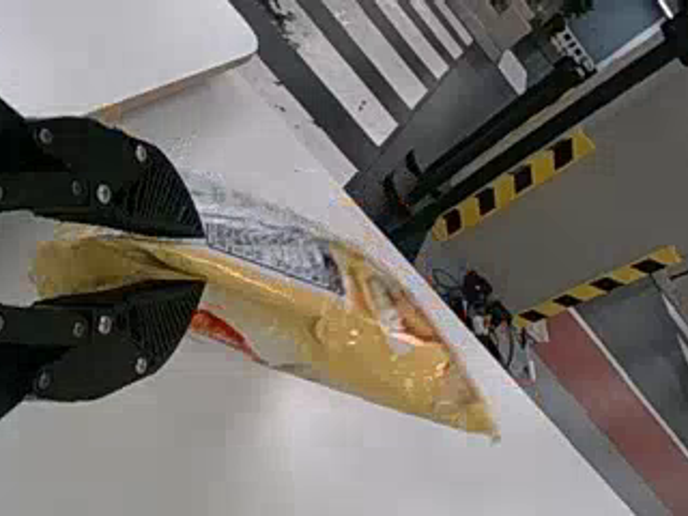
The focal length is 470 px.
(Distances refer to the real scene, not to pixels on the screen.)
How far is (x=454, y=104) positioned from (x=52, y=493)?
12.566ft

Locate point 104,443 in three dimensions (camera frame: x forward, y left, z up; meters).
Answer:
(0.272, 0.140, -0.109)

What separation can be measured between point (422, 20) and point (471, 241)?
112.74 inches

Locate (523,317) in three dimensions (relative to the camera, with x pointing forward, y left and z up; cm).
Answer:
(234.2, -90.1, -29.8)

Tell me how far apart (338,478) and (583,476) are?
44.7 cm

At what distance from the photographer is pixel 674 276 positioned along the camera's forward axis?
610.2 cm

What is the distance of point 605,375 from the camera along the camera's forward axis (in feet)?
10.03

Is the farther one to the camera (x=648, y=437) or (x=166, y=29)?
(x=648, y=437)

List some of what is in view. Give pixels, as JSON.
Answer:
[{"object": "snack bag", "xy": [345, 345]}]

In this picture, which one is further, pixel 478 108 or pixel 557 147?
pixel 478 108

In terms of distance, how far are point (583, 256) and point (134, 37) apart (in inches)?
83.23

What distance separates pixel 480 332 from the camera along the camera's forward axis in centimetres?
203.5

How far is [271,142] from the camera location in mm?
510

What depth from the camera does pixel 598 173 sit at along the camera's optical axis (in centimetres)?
187.9

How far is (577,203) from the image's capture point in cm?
196.5

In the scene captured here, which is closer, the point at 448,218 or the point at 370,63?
the point at 448,218

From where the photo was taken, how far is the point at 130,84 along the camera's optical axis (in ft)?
1.11

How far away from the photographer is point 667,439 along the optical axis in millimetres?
3381
